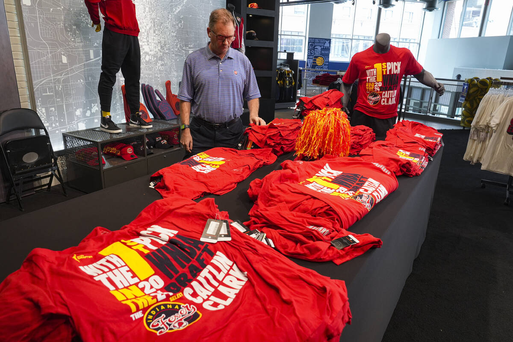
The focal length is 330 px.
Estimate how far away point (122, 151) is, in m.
3.717
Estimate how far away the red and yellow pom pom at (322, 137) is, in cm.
181.2
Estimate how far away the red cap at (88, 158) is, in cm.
340.4
